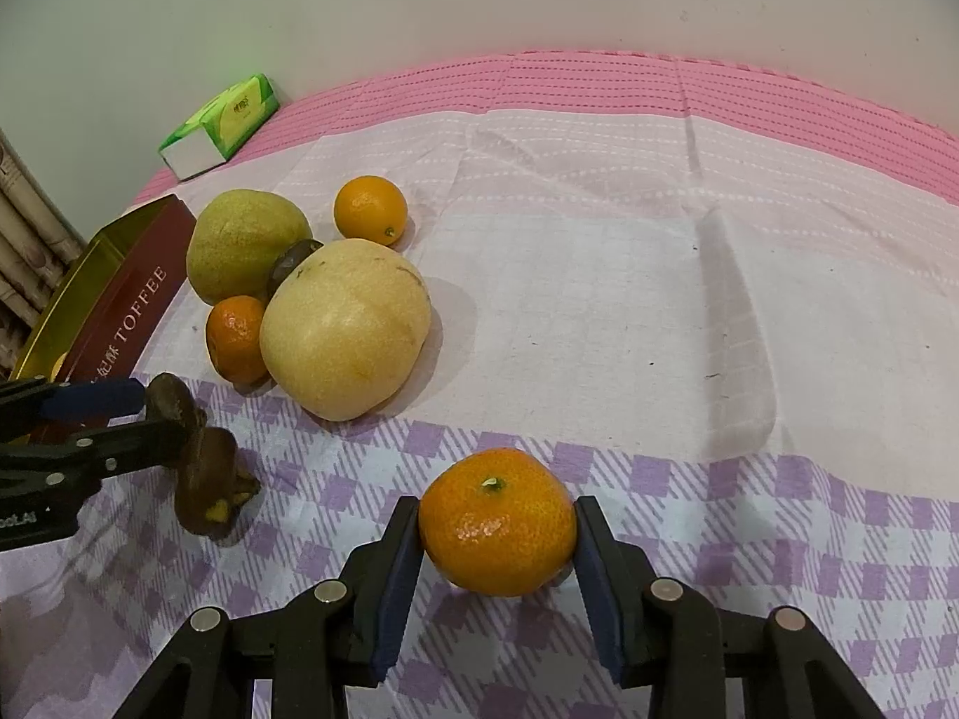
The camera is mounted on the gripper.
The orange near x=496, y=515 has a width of 3.7 cm.
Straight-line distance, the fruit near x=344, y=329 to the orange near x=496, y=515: 7.3 cm.
